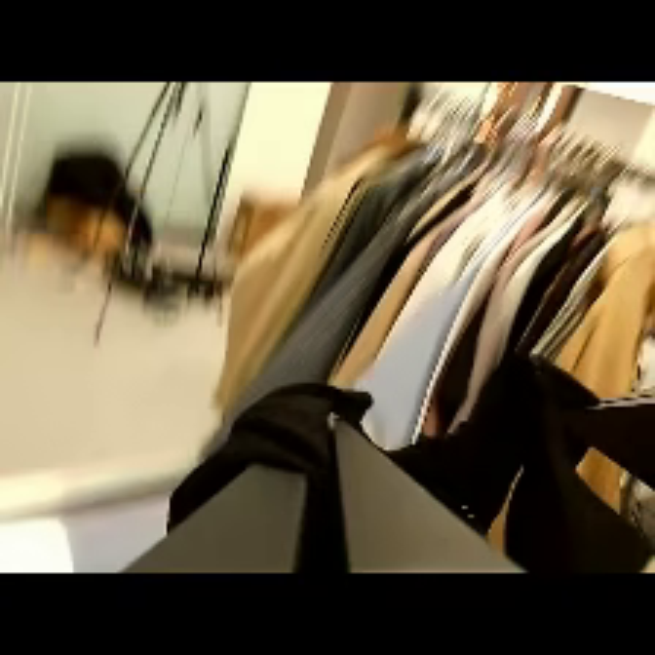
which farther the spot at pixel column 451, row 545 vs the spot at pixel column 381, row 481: The spot at pixel column 381, row 481.
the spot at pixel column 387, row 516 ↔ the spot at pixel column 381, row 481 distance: 0.012 meters.
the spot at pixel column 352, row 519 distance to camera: 0.132 meters.
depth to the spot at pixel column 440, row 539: 0.119 meters.
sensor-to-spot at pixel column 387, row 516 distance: 0.129 meters.
